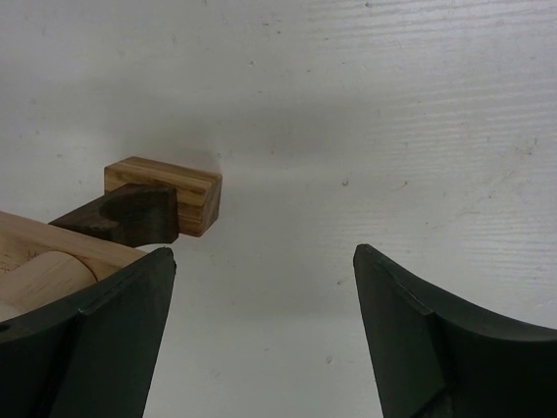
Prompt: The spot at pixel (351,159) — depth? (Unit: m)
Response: The spot at pixel (351,159) is at a depth of 0.211 meters.

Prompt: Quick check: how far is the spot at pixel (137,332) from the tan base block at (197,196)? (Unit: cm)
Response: The real-world distance between the spot at pixel (137,332) and the tan base block at (197,196) is approximately 10.3 centimeters.

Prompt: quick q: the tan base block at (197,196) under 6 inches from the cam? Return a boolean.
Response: false

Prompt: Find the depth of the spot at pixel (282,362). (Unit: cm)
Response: The camera sees the spot at pixel (282,362) at a depth of 26.8 centimeters.

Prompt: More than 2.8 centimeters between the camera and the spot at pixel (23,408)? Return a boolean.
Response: true

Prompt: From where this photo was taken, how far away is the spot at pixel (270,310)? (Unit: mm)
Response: The spot at pixel (270,310) has a depth from the camera of 255 millimeters.

